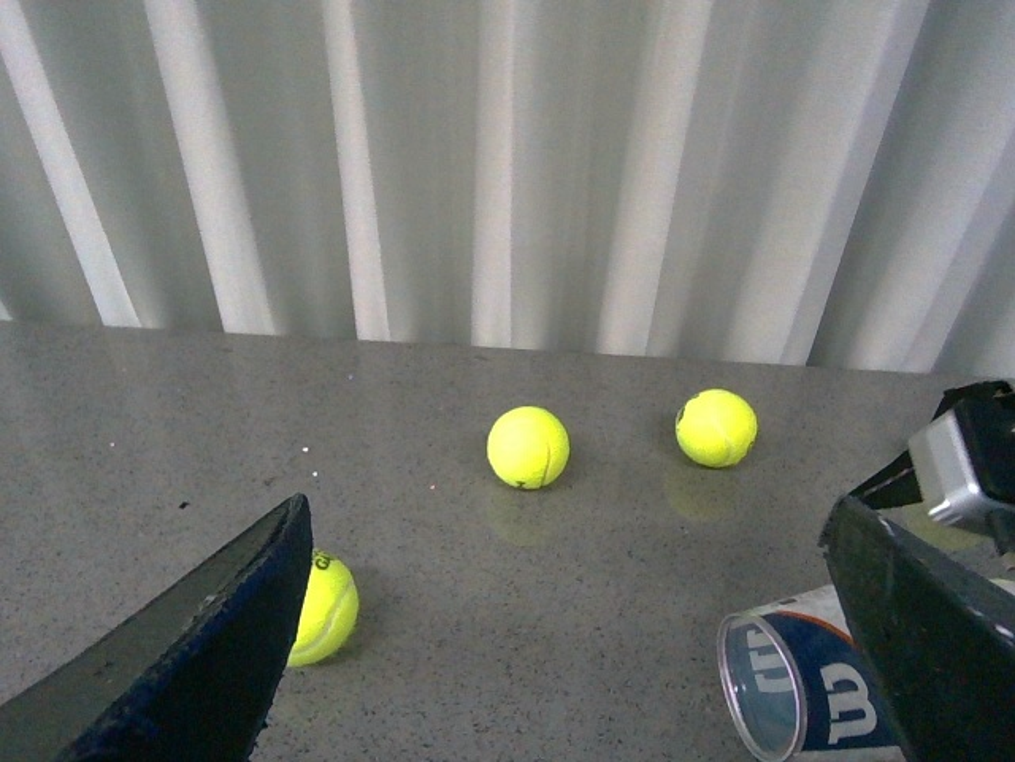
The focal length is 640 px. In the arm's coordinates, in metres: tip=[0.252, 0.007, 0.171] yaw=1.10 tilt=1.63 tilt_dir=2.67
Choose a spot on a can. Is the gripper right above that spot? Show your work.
Can: at (798, 686)
Spot straight below the gripper: below the picture
Offset right in the picture ≈ 0.128 m
Offset up in the picture ≈ 0.114 m
Picture right, in the arm's axes = (cos(yaw), sin(yaw)) = (cos(1.10), sin(1.10)) = (0.454, 0.891)
Picture up, in the arm's axes = (-sin(yaw), cos(yaw)) = (-0.891, 0.454)
Move = offset right × picture right + offset up × picture up = 0.128 × (0.454, 0.891) + 0.114 × (-0.891, 0.454) = (-0.043, 0.166) m
Goal = tip + move = (0.252, 0.007) + (-0.043, 0.166) = (0.209, 0.173) m
Distance to move = √((-0.043)² + 0.166²) = 0.171 m
Lined up (within 0.02 m)? 0.171 ≥ 0.02, so no
